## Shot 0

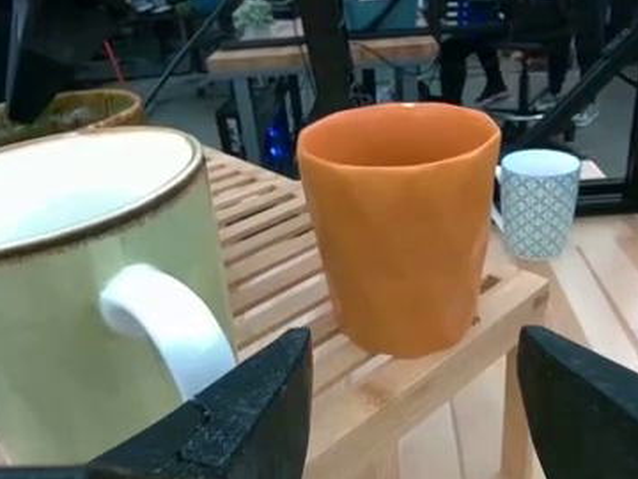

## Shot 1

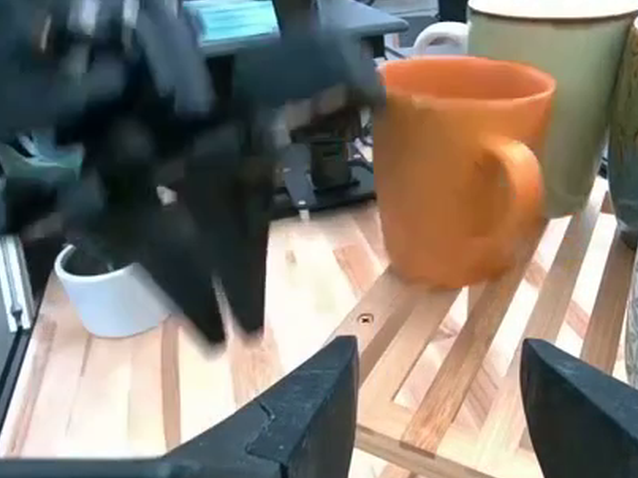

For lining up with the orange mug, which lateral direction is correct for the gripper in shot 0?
Right.
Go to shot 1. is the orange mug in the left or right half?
Right.
